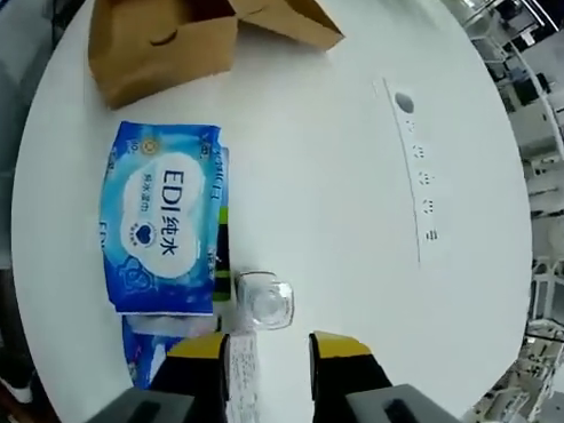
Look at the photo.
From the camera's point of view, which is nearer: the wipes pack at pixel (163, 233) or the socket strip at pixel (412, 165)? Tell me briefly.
the wipes pack
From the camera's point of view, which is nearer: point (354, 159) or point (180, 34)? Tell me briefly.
point (180, 34)
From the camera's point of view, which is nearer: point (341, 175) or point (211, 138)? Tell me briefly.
point (211, 138)
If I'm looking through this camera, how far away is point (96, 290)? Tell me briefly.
0.192 metres, roughly.
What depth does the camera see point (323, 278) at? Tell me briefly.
0.253 metres or so.
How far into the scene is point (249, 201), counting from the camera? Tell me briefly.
Point (249, 201) sits about 0.246 metres away.
